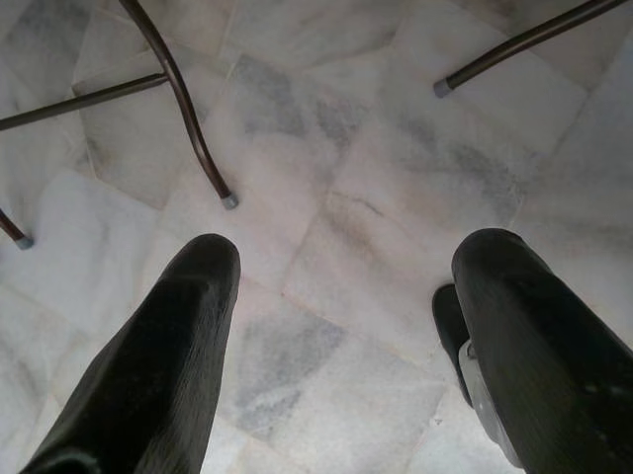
> camera to the tiled floor near (337, 148) distance pls
Round it. Answer in a sentence.
The distance from the camera to the tiled floor near (337, 148) is 64 cm.
> At what distance from the camera does the spot at pixel (333, 170) appear? Round it. Tell me briefly.
The depth at the spot at pixel (333, 170) is 64 cm.
> Distance of the spot at pixel (300, 288) from the lens? Round it. Answer in a sentence.
Looking through the camera, the spot at pixel (300, 288) is about 64 cm away.
